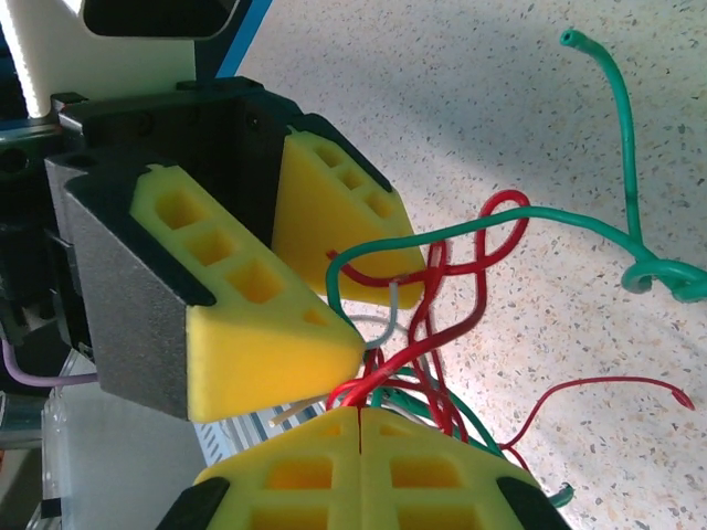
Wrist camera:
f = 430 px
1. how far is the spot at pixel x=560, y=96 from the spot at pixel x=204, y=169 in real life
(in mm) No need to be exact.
219 mm
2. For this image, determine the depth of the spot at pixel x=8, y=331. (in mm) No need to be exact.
114 mm
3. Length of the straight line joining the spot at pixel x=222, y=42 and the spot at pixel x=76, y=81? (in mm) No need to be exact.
606 mm
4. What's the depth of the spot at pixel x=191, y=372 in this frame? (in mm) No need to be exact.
88 mm
